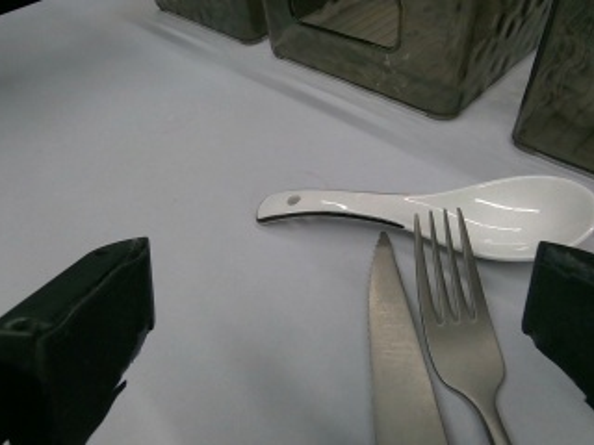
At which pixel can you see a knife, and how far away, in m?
[401,362], 0.137 m

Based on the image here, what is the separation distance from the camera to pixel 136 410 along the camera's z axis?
0.142 m

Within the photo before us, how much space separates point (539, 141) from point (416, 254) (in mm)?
87

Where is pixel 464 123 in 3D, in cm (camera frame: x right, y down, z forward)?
(8.9, -5.3, 21.3)

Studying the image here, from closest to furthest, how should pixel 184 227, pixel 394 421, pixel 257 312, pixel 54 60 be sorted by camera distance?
pixel 394 421, pixel 257 312, pixel 184 227, pixel 54 60

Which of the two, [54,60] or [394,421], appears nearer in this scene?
[394,421]

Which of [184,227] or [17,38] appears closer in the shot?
[184,227]

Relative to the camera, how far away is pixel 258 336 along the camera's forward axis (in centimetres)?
15.2

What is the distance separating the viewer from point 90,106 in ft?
0.944

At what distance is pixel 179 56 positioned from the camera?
12.46 inches

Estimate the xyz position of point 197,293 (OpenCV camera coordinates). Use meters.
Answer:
(-0.042, 0.030, 0.170)

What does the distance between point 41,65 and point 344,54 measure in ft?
0.894

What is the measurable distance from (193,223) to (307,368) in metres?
0.092

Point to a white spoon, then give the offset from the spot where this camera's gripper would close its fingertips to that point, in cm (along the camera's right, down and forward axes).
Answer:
(513, 214), offset (7.8, -1.0, 4.9)

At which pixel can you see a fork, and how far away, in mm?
[450,314], 145 mm

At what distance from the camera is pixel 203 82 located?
0.934 feet

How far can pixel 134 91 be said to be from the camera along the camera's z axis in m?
0.291

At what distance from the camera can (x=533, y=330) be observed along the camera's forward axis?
0.082 metres

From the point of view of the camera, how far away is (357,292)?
15.8 cm

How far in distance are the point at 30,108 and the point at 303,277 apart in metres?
0.265
